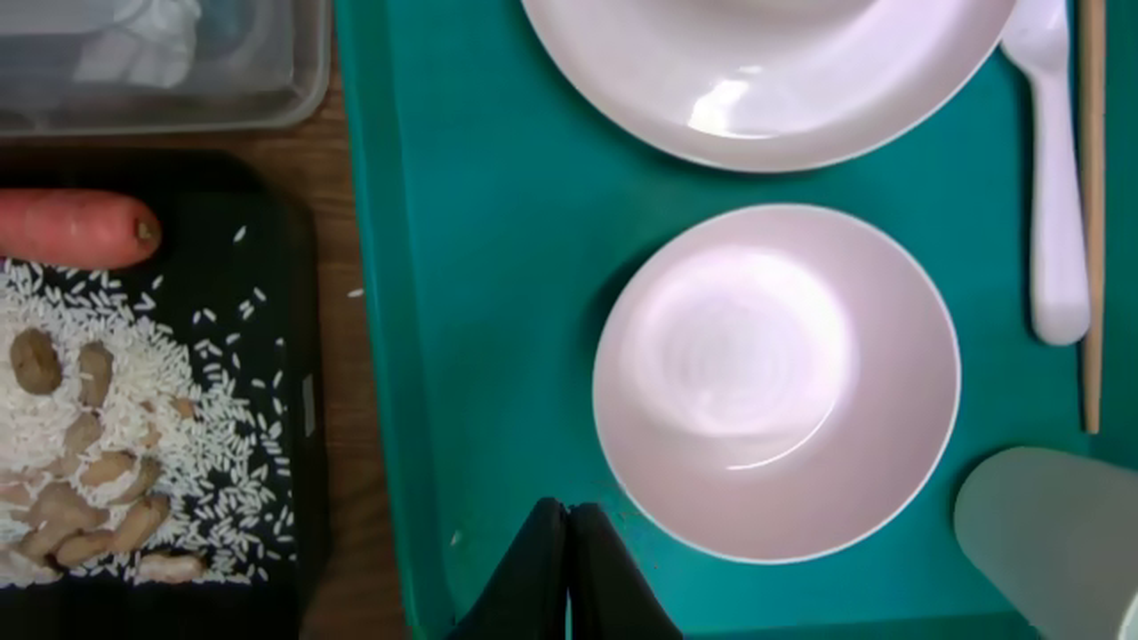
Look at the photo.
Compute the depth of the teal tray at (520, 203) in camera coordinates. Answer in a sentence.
The camera is separated from the teal tray at (520, 203) by 0.227 m.

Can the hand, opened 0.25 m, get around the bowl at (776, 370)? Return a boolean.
true

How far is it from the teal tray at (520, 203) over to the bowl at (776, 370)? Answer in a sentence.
The teal tray at (520, 203) and the bowl at (776, 370) sit about 0.121 m from each other.

